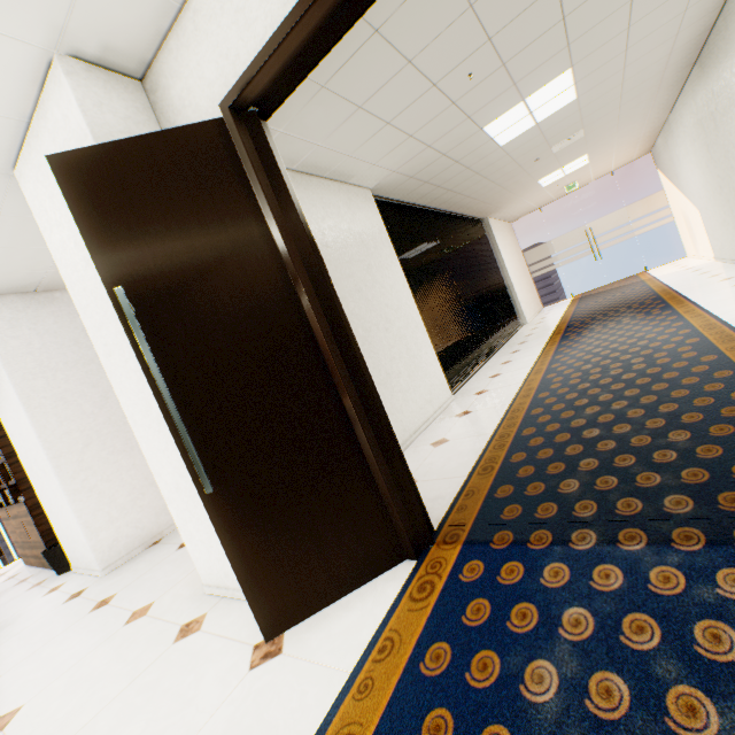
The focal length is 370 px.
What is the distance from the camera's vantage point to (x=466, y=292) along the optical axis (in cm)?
722

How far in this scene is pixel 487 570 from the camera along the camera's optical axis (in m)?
1.66

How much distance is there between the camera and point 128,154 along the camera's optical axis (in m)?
1.70

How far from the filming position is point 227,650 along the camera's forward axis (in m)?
1.85

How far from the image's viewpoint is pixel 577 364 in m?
4.23

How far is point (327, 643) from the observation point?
1.62m

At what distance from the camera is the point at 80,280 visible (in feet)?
7.39

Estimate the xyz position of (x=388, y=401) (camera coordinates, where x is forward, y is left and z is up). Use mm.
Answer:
(3799, -220, -350)

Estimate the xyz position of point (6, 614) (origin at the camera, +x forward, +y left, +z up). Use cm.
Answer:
(374, 367, -252)

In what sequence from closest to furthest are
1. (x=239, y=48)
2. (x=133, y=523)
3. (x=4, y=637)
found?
(x=239, y=48) < (x=4, y=637) < (x=133, y=523)

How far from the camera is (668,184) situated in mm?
9172

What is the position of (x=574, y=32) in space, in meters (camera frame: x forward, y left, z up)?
(3.27, -1.85, 2.98)

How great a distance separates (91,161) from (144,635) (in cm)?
269

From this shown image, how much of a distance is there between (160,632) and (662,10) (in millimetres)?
6581

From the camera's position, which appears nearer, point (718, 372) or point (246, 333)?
point (246, 333)

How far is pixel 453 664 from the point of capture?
1.28m

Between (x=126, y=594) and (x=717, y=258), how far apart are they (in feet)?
35.1

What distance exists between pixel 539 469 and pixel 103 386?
448 cm

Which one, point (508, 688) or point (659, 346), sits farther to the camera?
point (659, 346)

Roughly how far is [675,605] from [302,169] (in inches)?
160

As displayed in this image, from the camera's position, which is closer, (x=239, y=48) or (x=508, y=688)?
(x=508, y=688)

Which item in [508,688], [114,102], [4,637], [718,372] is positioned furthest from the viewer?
[4,637]

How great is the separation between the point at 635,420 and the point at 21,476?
21.2 ft
